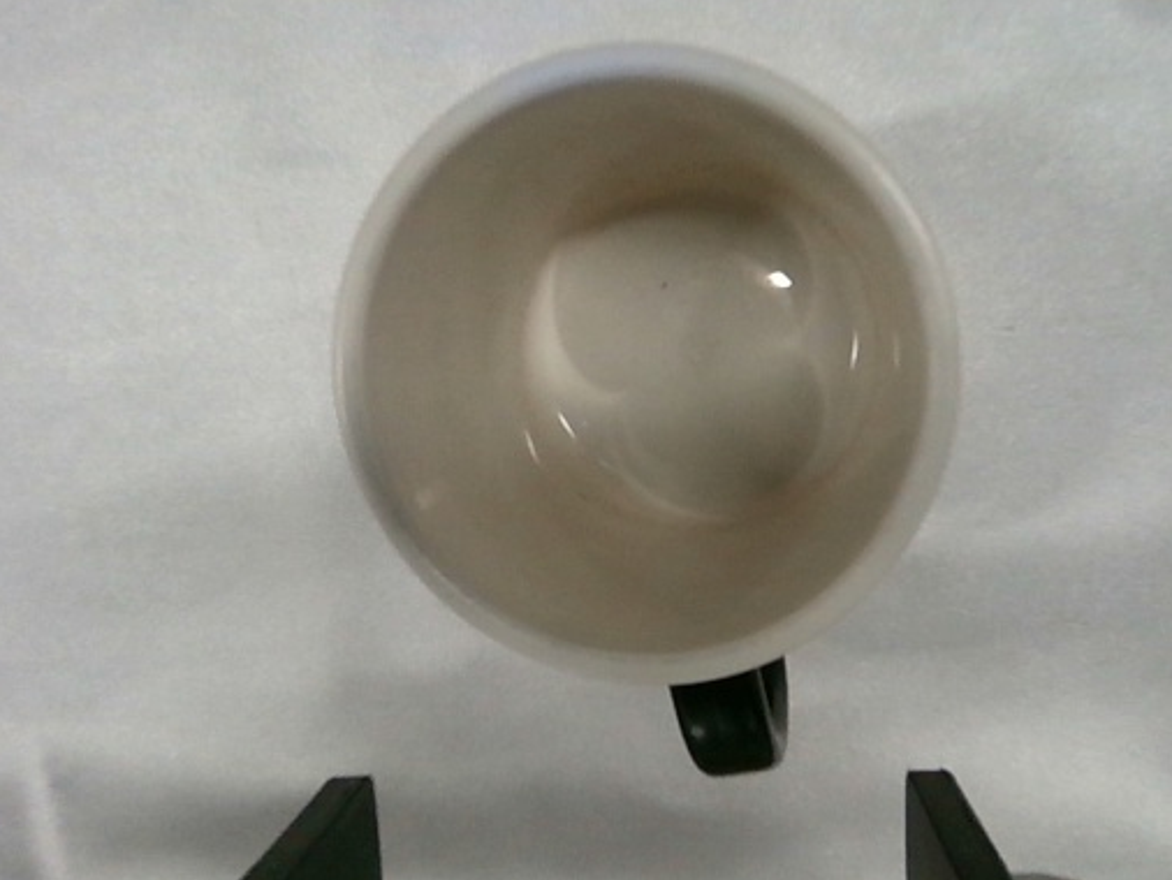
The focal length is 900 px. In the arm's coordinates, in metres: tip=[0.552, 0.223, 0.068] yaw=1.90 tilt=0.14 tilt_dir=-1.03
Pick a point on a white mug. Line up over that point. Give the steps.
White mug: at (647, 355)
Where the gripper would land: (689, 665)
Offset right in the picture ≈ -0.009 m
Offset up in the picture ≈ 0.076 m
Picture right, in the arm's axes = (cos(yaw), sin(yaw)) = (cos(1.90), sin(1.90)) = (-0.323, 0.946)
Picture up, in the arm's axes = (-sin(yaw), cos(yaw)) = (-0.946, -0.323)
Move = offset right × picture right + offset up × picture up = -0.009 × (-0.323, 0.946) + 0.076 × (-0.946, -0.323) = (-0.069, -0.033) m
Goal = tip + move = (0.552, 0.223) + (-0.069, -0.033) = (0.483, 0.190) m
Distance to move = √((-0.069)² + (-0.033)²) = 0.076 m
Lined up before the move (within 0.02 m)? 0.076 ≥ 0.02, so no
